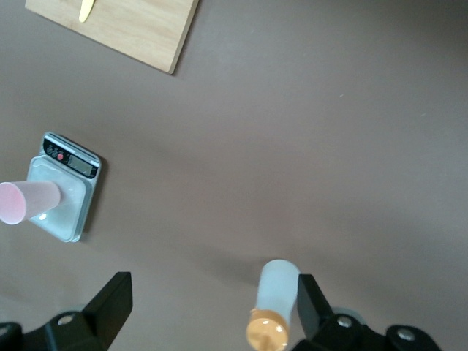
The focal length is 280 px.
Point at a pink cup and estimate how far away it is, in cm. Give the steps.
Position in the image: (23, 199)
Edges: (30, 181), (30, 217)
Apparent span = 217 − 181 = 36 px
True span ≈ 6.5 cm
Distance = focal length × true span / apparent span = 280 × 6.5 / 36 = 50.6 cm
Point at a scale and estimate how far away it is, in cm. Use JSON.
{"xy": [62, 162], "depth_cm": 57.2}
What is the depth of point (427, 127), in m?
0.407
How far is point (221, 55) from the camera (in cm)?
47.1
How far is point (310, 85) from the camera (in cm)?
44.1
